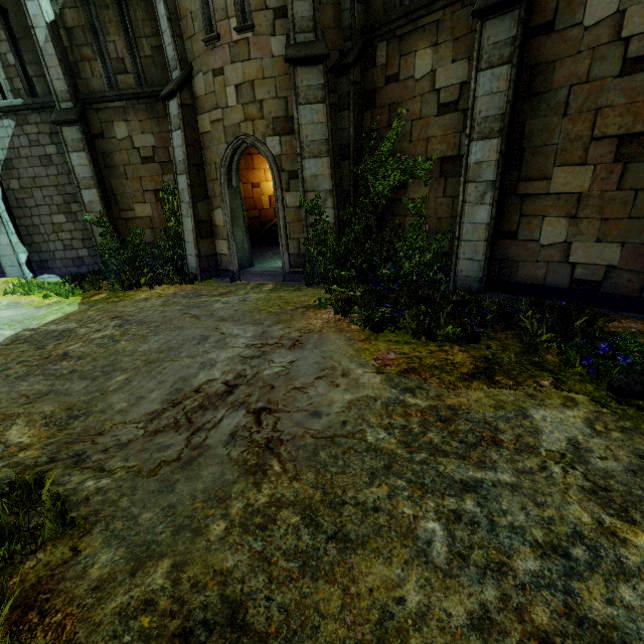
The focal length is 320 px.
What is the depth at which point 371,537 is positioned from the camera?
250 cm

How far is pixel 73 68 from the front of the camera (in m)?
10.3

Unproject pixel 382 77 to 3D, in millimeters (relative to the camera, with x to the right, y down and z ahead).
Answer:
(1483, -5944, 7844)

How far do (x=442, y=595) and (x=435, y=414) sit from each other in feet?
5.95

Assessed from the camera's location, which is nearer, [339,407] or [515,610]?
[515,610]

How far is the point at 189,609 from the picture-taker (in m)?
1.97

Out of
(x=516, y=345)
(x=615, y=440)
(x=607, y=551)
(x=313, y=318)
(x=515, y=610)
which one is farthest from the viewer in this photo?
(x=313, y=318)

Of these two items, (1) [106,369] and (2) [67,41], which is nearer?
(1) [106,369]

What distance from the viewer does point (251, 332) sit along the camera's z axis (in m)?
6.27

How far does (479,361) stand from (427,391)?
3.64ft

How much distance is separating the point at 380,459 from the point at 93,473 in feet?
9.06

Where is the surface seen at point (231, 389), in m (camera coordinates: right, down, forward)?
(-1.27, 0.95, 4.52)

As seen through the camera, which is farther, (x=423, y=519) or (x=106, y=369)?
(x=106, y=369)

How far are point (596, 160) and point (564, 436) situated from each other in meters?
5.14

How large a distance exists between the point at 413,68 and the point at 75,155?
1075 centimetres

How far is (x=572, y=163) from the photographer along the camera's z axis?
5.82 metres

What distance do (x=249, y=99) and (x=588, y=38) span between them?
710 centimetres

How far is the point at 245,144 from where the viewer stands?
899 centimetres

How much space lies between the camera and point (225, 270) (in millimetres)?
10555

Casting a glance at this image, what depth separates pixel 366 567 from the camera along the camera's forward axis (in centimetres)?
232

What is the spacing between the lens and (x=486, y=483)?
2.84 meters

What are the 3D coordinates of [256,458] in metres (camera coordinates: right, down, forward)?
(-0.67, 1.39, 3.28)

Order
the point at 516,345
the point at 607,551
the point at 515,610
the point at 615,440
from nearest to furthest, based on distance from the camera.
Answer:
the point at 515,610 → the point at 607,551 → the point at 615,440 → the point at 516,345
